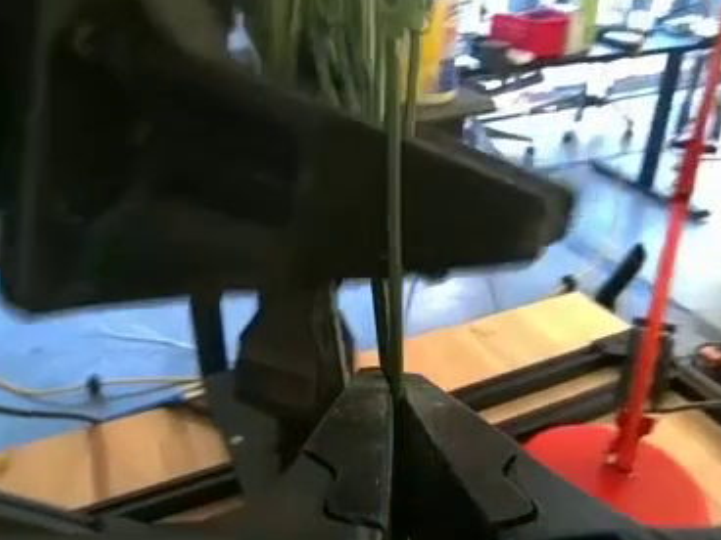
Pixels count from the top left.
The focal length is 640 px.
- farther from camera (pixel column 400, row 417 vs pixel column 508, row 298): pixel column 508, row 298
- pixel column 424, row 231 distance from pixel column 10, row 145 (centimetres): 6.2
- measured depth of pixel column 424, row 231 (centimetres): 10.2
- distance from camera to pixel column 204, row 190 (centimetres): 10.0
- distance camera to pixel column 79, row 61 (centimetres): 8.9
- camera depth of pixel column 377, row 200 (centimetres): 10.0
